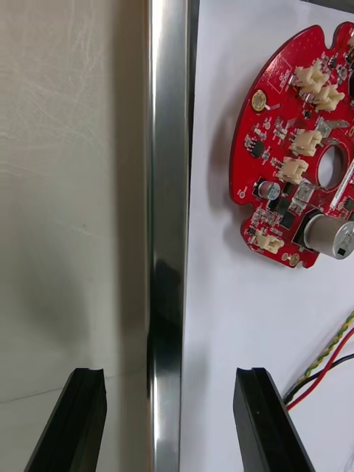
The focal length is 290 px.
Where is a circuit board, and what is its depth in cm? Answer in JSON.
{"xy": [290, 94], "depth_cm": 10.9}
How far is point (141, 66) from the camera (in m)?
0.099
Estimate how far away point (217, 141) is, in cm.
11.5
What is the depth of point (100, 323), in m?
0.117
